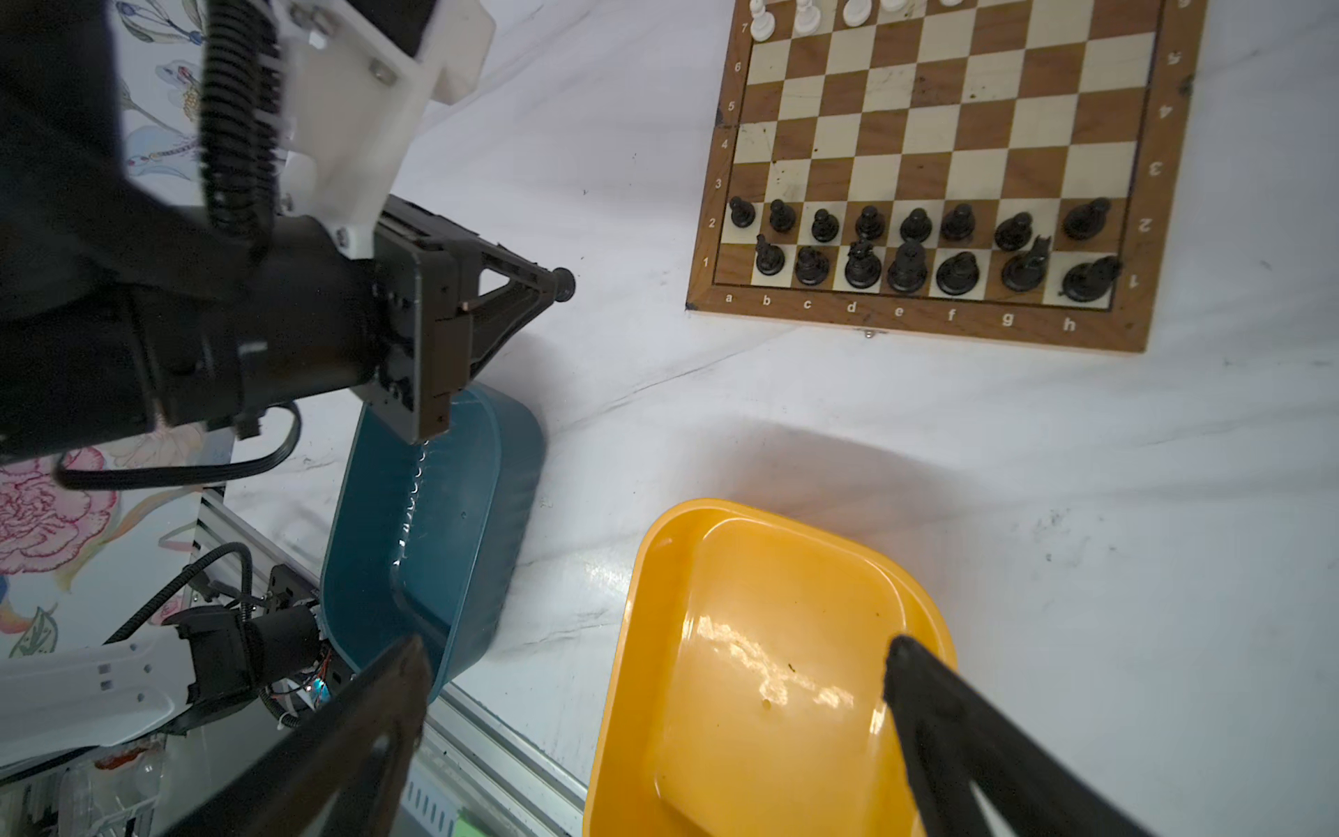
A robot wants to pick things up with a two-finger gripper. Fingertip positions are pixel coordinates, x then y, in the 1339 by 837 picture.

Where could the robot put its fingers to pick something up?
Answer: [[1056, 227], [1125, 211]]

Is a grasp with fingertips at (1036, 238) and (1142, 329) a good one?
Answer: No

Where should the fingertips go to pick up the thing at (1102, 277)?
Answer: [[1070, 255], [1110, 302]]

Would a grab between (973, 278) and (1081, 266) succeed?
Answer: Yes

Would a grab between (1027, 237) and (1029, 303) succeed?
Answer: Yes

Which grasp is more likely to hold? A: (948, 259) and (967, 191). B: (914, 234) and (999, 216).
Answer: A

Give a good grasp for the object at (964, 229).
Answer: [[955, 262], [960, 188]]

